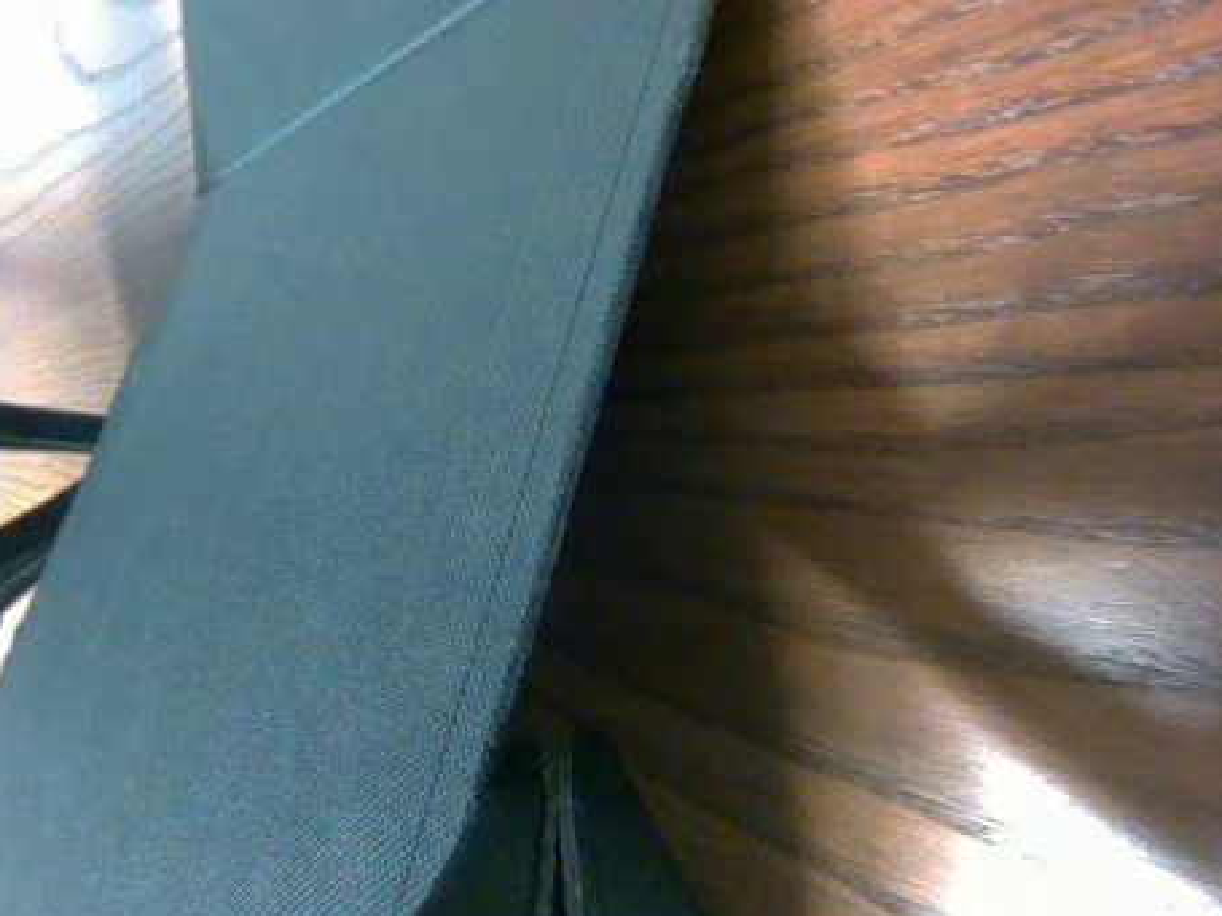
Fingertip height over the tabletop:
40 mm.
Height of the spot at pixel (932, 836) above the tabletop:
0 mm.
